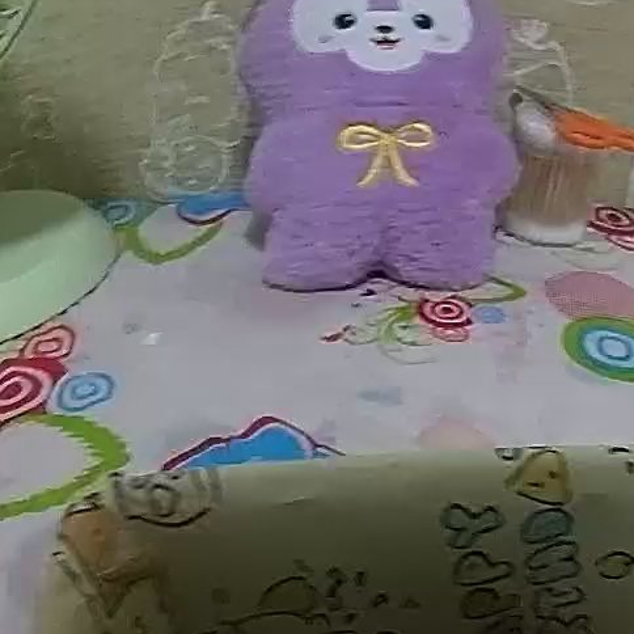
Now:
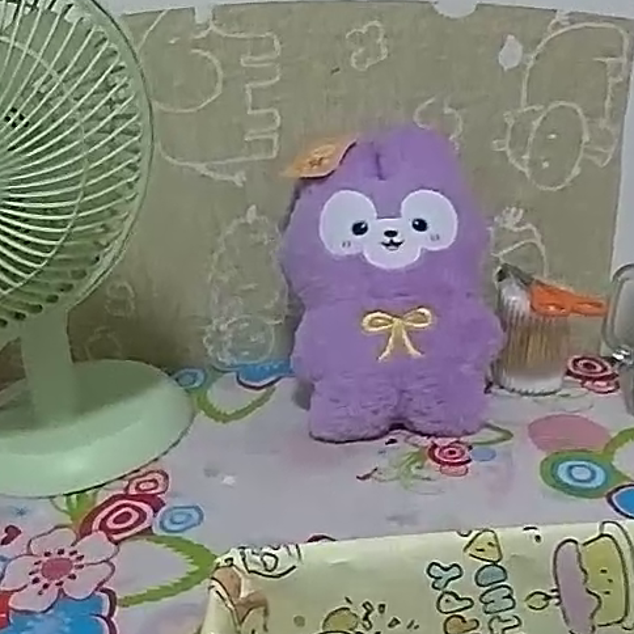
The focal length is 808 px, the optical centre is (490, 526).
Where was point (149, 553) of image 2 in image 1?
[39, 440]
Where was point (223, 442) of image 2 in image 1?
[151, 288]
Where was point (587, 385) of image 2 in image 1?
[613, 240]
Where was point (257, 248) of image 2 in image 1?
[211, 54]
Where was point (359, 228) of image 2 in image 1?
[344, 21]
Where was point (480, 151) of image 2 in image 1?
out of view
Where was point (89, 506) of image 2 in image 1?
out of view
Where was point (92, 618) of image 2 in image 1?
out of view
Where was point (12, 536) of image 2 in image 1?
out of view
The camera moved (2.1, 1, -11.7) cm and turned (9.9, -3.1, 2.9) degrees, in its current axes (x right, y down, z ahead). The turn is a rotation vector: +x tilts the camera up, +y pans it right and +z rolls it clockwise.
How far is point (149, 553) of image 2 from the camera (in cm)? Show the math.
Match in image 1: (39, 440)
Lens distortion: too large to triangulate
Estimated depth ~ 41.1 cm
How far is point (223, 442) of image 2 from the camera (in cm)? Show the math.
Match in image 1: (151, 288)
Lens distortion: too large to triangulate
Estimated depth ~ 51.3 cm
